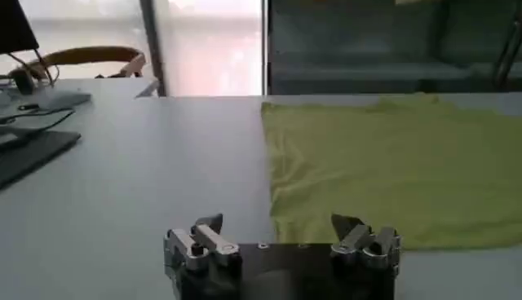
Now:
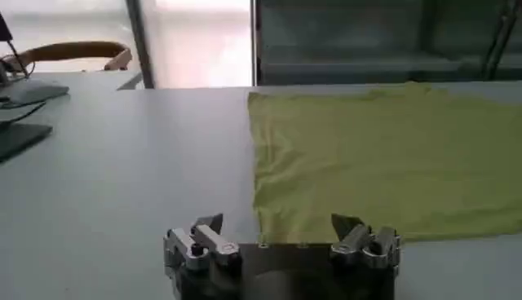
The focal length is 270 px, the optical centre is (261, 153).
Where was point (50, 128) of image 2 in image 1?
[78, 135]
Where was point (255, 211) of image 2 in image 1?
[272, 221]
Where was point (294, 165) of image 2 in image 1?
[306, 175]
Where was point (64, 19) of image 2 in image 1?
[82, 26]
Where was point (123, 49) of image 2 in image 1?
[137, 54]
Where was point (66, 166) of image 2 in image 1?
[96, 173]
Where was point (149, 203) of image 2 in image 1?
[174, 209]
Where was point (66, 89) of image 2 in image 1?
[89, 96]
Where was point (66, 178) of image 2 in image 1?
[97, 184]
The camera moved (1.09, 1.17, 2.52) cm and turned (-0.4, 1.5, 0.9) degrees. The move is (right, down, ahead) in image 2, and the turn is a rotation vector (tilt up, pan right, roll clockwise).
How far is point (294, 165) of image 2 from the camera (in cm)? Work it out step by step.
In image 1: (306, 175)
Lens distortion: small
With the camera's turn undone = (306, 175) rotated by (0.4, -1.5, -0.9) degrees = (299, 172)
Parallax in y = 172 − 165 = 7 px, too small to triangulate
Depth ≈ 34.2 cm
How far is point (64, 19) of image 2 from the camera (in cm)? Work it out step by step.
In image 1: (82, 26)
Lens distortion: small
With the camera's turn undone = (82, 26) rotated by (0.4, -1.5, -0.9) degrees = (69, 24)
Parallax in x = 69 − 64 = 5 px, too small to triangulate
Depth ≈ 157.4 cm
